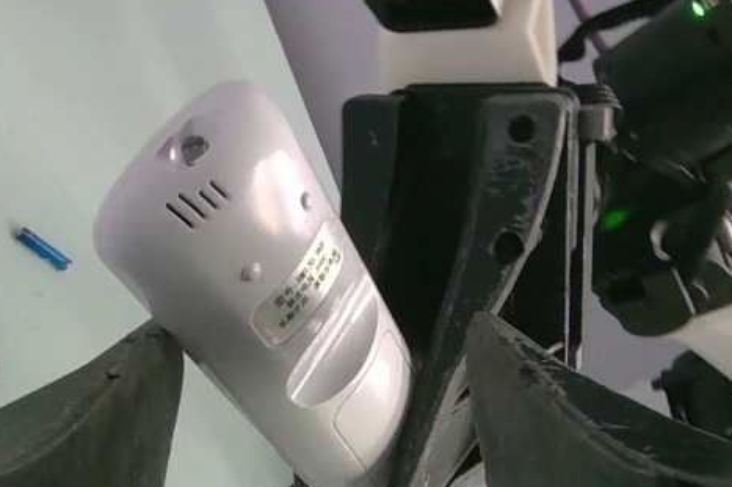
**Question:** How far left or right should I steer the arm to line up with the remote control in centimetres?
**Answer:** Left by 1.1 centimeters.

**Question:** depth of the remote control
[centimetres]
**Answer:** 12.8 centimeters.

